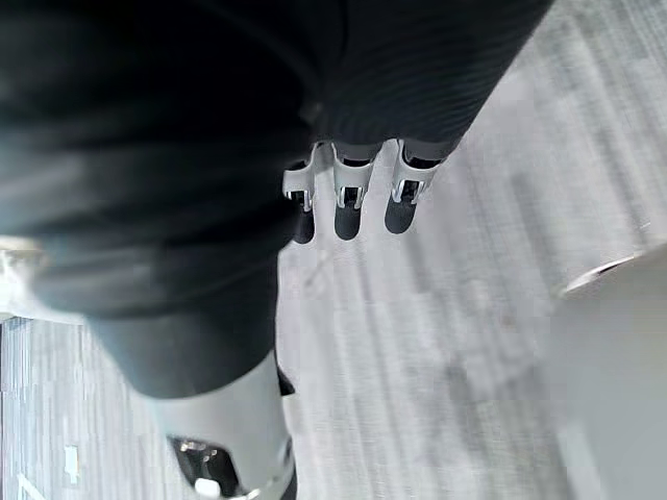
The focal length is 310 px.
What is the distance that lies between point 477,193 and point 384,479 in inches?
22.16

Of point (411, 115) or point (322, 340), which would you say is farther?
point (322, 340)

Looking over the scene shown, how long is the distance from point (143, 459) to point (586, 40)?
1.57 meters

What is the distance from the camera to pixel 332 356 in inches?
27.16

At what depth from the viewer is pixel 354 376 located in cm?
65.8

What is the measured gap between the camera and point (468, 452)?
0.54 m

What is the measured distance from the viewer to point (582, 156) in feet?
1.58

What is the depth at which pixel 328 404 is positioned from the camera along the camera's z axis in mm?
691

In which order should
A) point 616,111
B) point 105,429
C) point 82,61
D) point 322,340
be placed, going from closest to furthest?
point 82,61 < point 616,111 < point 322,340 < point 105,429

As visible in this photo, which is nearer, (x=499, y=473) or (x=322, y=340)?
(x=499, y=473)

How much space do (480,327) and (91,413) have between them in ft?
5.23

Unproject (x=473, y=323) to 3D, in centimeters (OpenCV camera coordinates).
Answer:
(25.5, 10.2, 54.0)

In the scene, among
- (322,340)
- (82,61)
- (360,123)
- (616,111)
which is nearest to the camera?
(82,61)

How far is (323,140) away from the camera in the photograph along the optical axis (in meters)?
0.08

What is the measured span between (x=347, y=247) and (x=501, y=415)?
15.99 inches

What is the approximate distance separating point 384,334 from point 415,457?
0.22 m

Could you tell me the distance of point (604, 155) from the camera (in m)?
0.47

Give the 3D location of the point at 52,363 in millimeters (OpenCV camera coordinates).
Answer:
(-1387, 507, 1620)

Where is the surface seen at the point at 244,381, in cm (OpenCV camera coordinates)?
(-1.6, 2.4, 6.4)

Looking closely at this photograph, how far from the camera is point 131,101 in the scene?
0.04m

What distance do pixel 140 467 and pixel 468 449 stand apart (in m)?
1.11

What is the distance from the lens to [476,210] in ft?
1.81

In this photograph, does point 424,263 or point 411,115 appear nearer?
point 411,115
